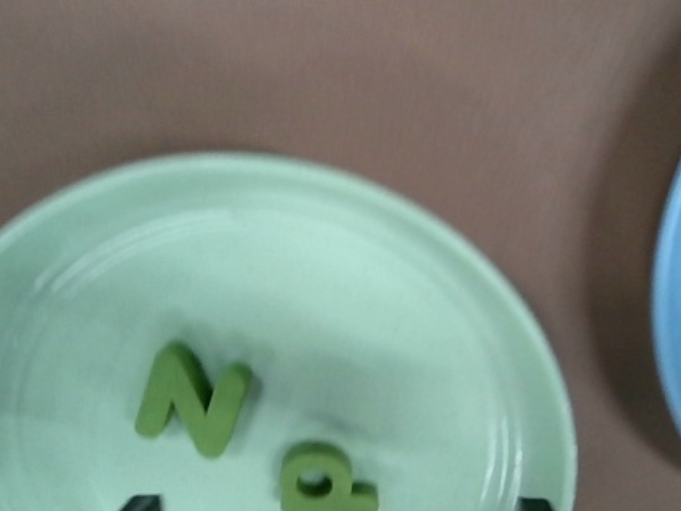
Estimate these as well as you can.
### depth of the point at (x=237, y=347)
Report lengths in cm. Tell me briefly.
Along the camera's viewing axis, the point at (x=237, y=347) is 19.6 centimeters out.

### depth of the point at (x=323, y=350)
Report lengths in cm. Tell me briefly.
Along the camera's viewing axis, the point at (x=323, y=350) is 19.4 centimeters out.

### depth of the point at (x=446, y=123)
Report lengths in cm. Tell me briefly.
Along the camera's viewing axis, the point at (x=446, y=123) is 18.3 centimeters out.

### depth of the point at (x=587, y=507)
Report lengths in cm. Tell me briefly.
Along the camera's viewing axis, the point at (x=587, y=507) is 20.8 centimeters out.

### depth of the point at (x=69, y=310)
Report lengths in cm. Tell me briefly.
Along the camera's viewing axis, the point at (x=69, y=310) is 19.4 centimeters out.

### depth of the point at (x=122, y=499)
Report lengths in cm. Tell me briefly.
Along the camera's viewing axis, the point at (x=122, y=499) is 21.0 centimeters out.

